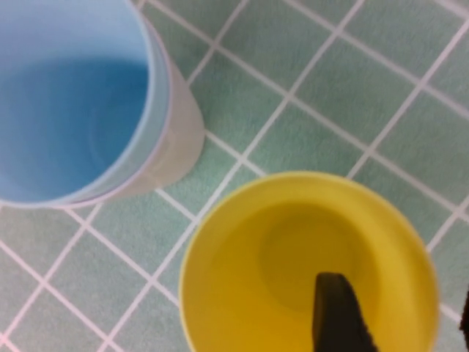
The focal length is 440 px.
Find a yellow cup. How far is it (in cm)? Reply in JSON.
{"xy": [292, 226], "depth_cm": 22.0}
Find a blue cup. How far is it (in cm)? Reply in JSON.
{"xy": [85, 70], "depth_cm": 21.0}
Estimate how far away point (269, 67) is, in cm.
23.2
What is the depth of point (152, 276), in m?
0.237
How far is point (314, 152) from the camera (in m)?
0.226
